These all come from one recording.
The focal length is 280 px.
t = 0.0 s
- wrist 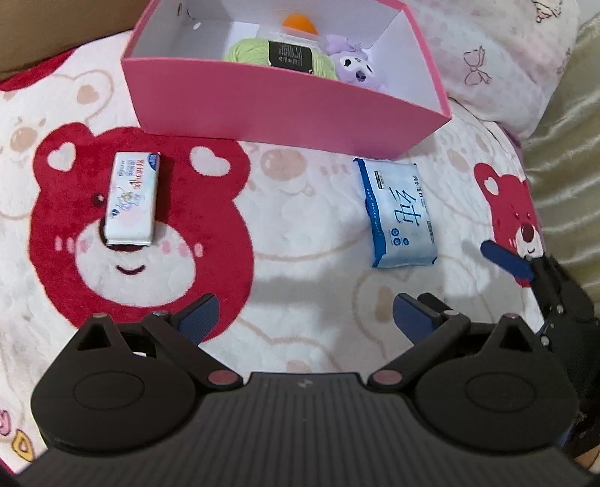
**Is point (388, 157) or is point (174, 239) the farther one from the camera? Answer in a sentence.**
Point (388, 157), it's more distant.

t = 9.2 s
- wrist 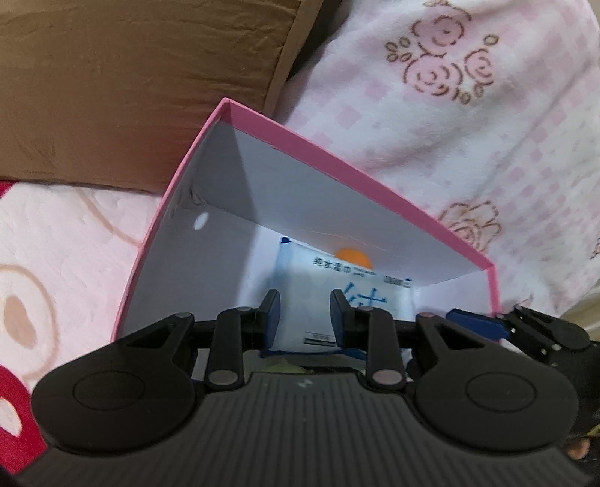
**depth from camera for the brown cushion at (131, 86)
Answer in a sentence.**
The depth is 0.116 m.

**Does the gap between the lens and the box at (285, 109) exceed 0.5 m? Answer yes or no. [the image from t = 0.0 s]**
No.

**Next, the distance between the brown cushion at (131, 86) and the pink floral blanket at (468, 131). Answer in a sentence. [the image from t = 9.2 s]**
It comes to 0.220 m.

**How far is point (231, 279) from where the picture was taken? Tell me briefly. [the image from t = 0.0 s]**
Close to 0.231 m.

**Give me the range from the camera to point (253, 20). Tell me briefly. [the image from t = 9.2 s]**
Depth: 0.114 m.

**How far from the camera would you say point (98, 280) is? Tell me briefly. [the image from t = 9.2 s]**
About 0.152 m.

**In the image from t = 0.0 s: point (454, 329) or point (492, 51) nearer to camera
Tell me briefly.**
Looks like point (454, 329).

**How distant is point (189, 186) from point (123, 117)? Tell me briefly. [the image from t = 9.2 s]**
Approximately 0.070 m.

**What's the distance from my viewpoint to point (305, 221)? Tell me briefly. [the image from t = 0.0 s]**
Somewhere near 0.267 m.

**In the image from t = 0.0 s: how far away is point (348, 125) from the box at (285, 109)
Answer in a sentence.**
It comes to 0.061 m.

